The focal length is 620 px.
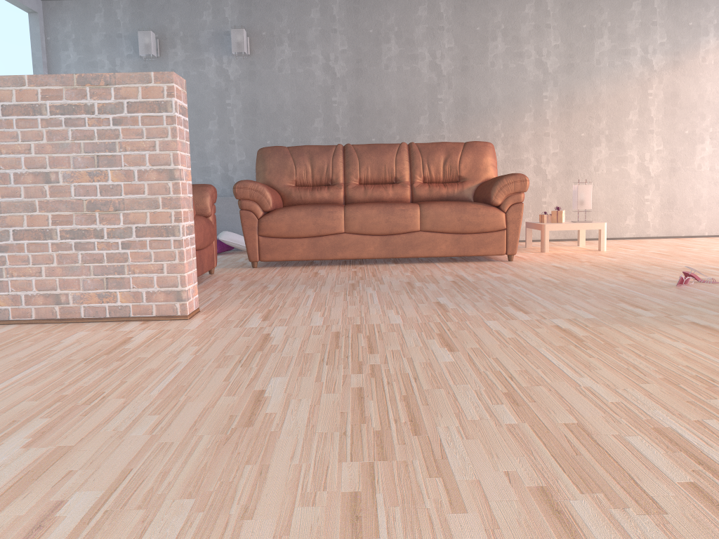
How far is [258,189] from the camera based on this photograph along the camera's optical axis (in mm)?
4549

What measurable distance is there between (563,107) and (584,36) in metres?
0.71

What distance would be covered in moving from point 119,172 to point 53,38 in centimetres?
437

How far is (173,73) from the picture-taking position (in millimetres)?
2605

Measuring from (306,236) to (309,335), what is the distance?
2296 millimetres

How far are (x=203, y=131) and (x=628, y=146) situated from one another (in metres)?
4.28

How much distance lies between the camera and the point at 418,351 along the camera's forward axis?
208 cm

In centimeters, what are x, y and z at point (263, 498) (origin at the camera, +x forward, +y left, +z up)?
(109, 17, -40)

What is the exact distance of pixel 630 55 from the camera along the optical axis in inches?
243

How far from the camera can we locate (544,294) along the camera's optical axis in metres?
3.16

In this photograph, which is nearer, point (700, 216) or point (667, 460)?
point (667, 460)

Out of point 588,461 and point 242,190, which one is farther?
point 242,190

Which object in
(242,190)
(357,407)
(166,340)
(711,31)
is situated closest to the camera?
(357,407)

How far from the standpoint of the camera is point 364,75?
6.16m

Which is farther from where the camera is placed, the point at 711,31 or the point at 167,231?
the point at 711,31

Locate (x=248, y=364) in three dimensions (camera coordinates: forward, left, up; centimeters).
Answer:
(197, 35, -30)

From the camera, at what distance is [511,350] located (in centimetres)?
206

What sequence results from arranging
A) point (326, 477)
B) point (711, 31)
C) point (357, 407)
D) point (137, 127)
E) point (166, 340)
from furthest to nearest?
point (711, 31)
point (137, 127)
point (166, 340)
point (357, 407)
point (326, 477)

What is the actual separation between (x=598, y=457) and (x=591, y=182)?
5571 mm

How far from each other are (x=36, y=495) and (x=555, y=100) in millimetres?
6065

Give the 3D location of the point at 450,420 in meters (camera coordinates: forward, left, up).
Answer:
(1.44, -0.21, -0.35)

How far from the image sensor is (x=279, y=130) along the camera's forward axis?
6215 mm

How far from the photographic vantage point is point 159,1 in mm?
6056
